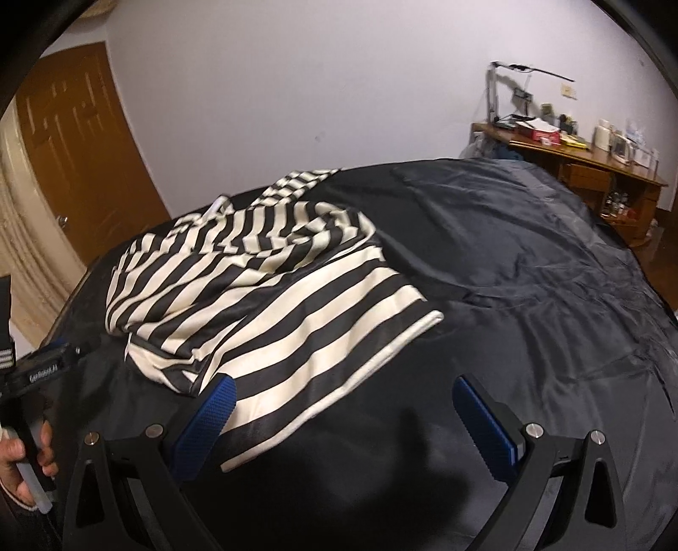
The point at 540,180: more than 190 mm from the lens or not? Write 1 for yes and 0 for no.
1
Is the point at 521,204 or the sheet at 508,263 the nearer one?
The sheet at 508,263
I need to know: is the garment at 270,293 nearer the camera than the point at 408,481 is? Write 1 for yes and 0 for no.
0
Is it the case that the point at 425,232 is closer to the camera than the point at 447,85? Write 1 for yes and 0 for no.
1
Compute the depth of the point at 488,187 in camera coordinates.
About 316 mm
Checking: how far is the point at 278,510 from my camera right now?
About 116 mm
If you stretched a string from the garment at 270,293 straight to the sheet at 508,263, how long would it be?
About 223 mm
